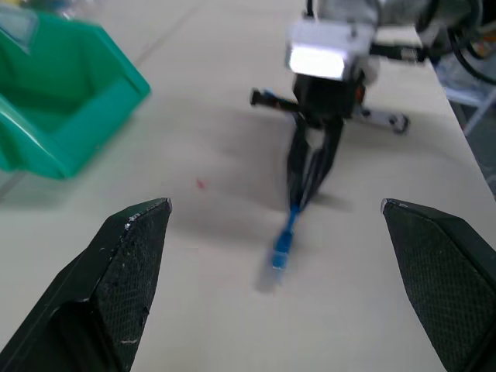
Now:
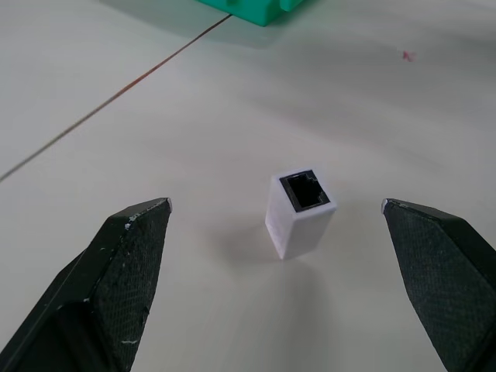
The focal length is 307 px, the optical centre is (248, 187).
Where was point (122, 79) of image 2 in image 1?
out of view
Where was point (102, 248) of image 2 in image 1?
on the gripper
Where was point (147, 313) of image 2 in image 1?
on the gripper
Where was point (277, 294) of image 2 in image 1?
out of view
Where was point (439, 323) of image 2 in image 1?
on the gripper
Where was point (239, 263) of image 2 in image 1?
out of view
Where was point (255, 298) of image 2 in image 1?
out of view
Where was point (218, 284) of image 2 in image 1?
out of view
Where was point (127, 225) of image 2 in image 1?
on the gripper
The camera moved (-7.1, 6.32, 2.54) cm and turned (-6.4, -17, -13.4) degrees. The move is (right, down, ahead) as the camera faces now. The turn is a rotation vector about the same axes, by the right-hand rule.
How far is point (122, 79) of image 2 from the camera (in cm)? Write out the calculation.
Same point in image 1: out of view, so can't triangulate
Estimated depth ≈ 19.4 cm
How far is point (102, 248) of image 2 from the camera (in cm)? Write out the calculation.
Same point in image 1: it moves with the camera, so can't triangulate
Estimated depth ≈ 6.5 cm
